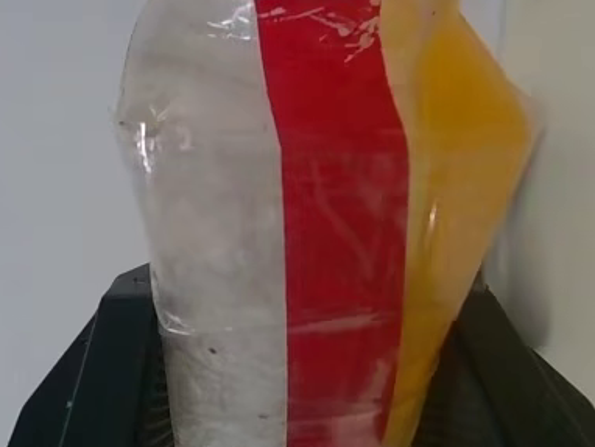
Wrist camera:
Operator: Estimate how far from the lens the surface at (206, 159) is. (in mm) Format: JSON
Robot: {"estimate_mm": 61}
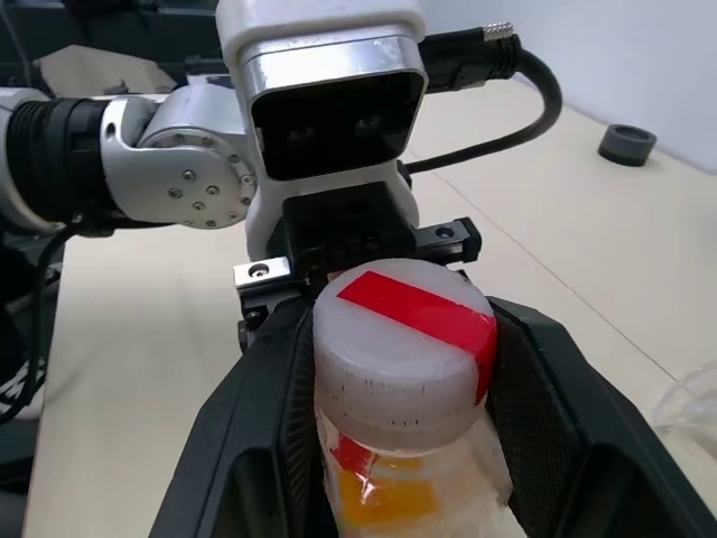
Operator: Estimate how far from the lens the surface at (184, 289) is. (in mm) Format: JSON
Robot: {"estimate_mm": 338}
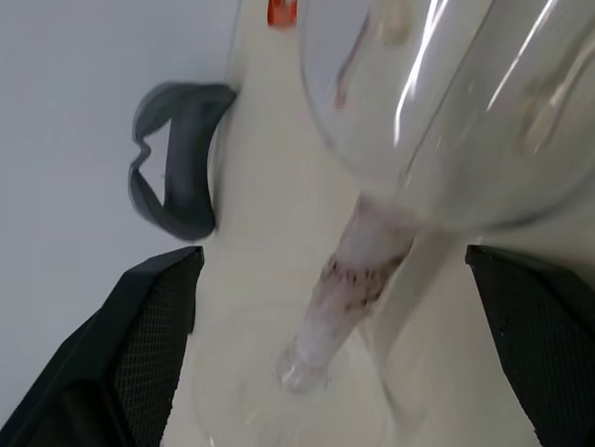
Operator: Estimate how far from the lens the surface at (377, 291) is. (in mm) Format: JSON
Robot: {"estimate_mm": 126}
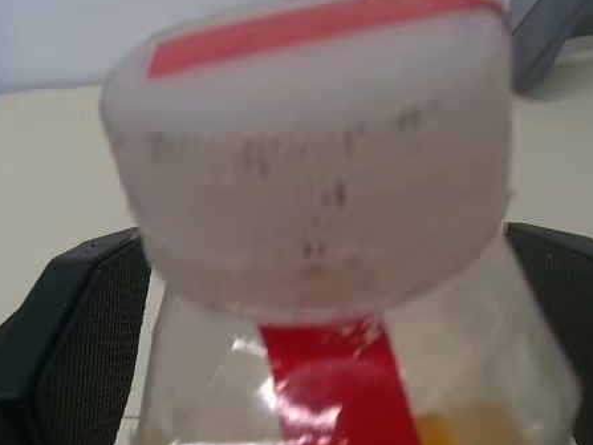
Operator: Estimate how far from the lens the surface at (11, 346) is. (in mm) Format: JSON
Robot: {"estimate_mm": 61}
